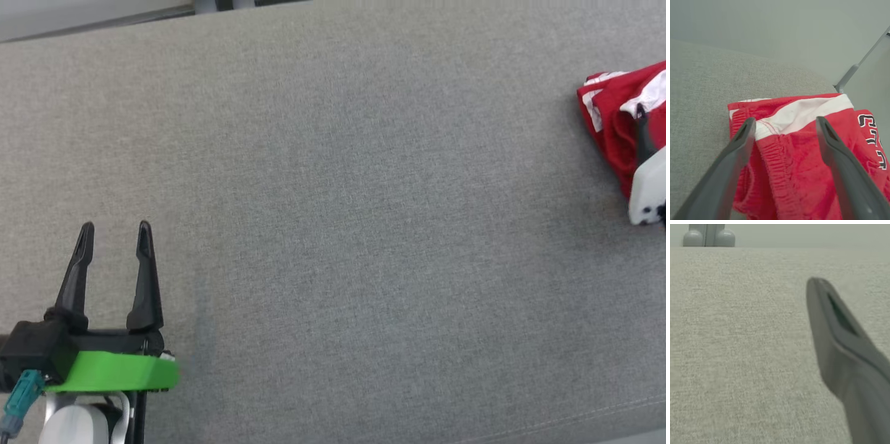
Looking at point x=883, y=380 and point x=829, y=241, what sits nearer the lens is point x=883, y=380.
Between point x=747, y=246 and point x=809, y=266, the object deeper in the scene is point x=747, y=246.
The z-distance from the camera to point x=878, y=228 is 81.5 cm.
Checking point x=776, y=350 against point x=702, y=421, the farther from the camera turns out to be point x=776, y=350.
